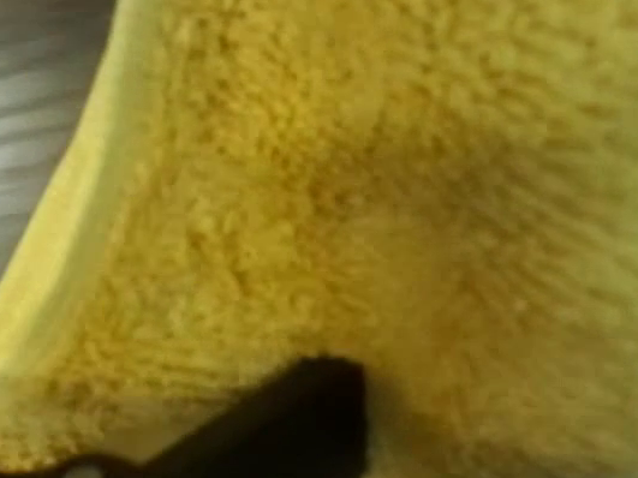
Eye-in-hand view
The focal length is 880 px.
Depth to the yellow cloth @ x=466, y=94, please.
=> 11.7 cm.
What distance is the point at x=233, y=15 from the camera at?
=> 12.1 cm.
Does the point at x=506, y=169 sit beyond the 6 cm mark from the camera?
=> Yes.
